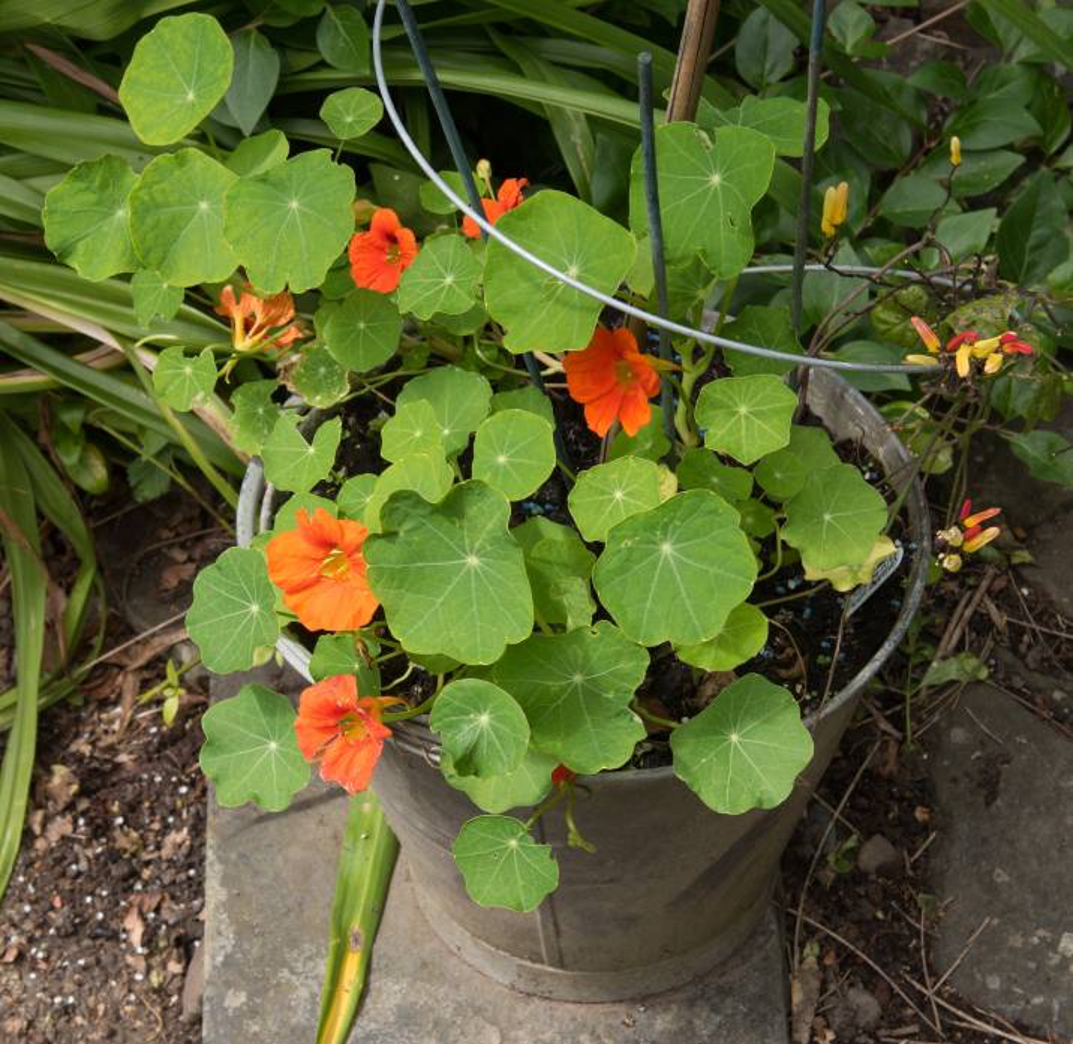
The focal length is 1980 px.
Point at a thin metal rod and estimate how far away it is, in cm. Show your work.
Position in the image: (655, 231)
Edge pixels: (643, 51), (673, 444)
Span in the image = sqrt((673 - 643)^2 + (444 - 51)^2) = 394 px
True span ≈ 16.4 cm
Depth = focal length * true span / span in the image = 1980 * 16.4 / 394 = 82.4 cm
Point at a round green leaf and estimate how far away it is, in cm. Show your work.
Position in the image: (451, 574)
Edge pixels: (409, 492), (493, 661)
Span in the image = sqrt((493 - 409)^2 + (661 - 492)^2) = 189 px
True span ≈ 8.3 cm
Depth = focal length * true span / span in the image = 1980 * 8.3 / 189 = 87.0 cm
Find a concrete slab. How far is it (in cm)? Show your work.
Position in the image: (414, 960)
Edge pixels: (207, 911), (787, 1037)
Span in the image = sqrt((787 - 207)^2 + (1037 - 911)^2) = 594 px
True span ≈ 36.4 cm
Depth = focal length * true span / span in the image = 1980 * 36.4 / 594 = 121.3 cm
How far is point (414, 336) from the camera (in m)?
1.076
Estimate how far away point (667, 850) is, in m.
1.003
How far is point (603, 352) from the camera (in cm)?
91.6
